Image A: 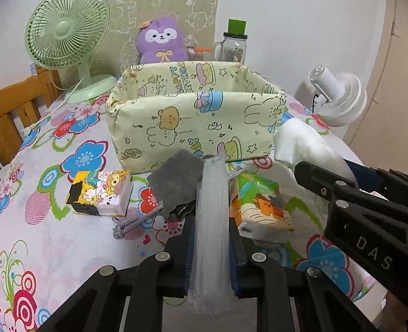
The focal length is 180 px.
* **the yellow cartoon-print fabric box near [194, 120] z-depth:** 17.9 centimeters
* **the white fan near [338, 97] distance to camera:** 58.3 centimeters
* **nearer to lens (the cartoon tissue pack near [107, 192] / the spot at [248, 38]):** the cartoon tissue pack near [107, 192]
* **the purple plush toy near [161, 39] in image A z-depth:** 41.4 centimeters
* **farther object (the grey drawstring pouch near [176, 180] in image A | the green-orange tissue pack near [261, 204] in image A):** the grey drawstring pouch
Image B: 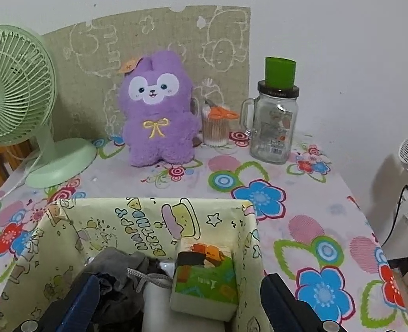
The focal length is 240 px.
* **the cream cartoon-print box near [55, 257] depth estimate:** 19.1 centimeters
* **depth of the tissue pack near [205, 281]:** 17.4 centimeters
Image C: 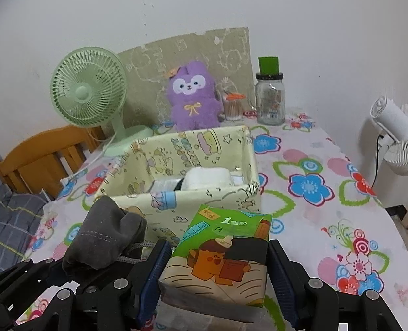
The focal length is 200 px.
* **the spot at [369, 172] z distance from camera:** 72.4 centimeters
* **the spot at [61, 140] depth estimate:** 68.6 centimeters
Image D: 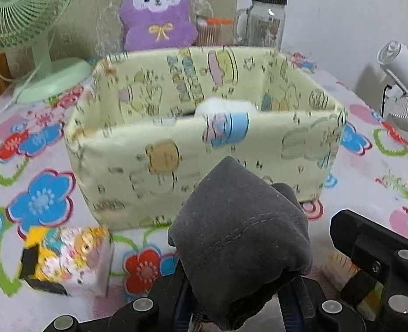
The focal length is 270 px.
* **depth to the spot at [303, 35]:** 62.5 centimeters
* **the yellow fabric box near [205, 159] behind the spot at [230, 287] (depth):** 9.2 centimeters
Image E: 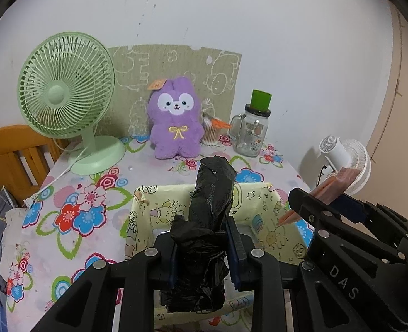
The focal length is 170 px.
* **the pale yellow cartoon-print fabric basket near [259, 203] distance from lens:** 25.6 centimeters
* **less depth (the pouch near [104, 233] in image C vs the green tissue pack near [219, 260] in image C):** the green tissue pack
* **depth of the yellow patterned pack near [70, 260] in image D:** 16.9 centimeters
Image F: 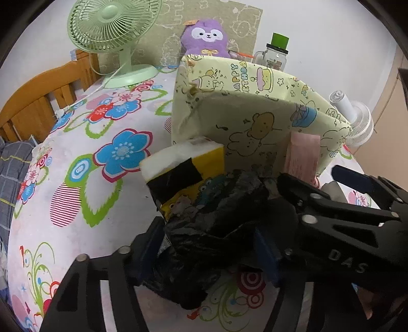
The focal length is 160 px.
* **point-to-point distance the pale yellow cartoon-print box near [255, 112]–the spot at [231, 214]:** 6.7 centimeters
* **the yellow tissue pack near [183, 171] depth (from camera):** 9.1 centimeters
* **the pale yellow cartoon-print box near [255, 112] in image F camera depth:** 9.4 centimeters
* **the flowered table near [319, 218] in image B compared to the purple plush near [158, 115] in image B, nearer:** the flowered table
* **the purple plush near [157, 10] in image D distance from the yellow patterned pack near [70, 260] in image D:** 43.9 centimeters
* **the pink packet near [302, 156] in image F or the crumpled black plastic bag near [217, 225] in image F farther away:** the pink packet
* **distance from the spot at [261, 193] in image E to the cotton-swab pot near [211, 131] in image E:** 27.9 centimeters
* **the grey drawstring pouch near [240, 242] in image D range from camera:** 8.4 centimeters
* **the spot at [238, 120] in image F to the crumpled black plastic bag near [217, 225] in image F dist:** 6.8 centimeters
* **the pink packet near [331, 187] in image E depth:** 10.9 centimeters
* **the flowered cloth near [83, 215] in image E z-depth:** 25.6 centimeters
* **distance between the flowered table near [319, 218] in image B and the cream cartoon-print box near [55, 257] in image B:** 34.1 centimeters
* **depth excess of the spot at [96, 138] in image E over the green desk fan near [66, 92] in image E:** 23.6 centimeters
